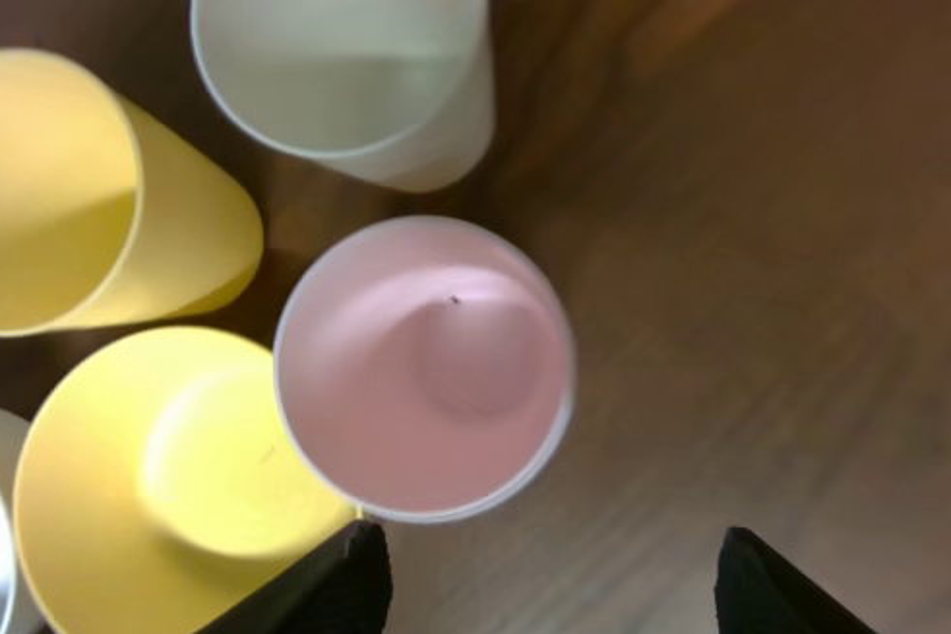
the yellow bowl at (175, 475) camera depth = 0.25 m
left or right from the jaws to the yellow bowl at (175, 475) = left
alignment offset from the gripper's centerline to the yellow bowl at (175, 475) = left 0.15 m, down 0.08 m
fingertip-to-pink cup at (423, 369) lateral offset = left 0.05 m
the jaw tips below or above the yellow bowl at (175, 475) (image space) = below
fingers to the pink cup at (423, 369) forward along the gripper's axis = 0.14 m
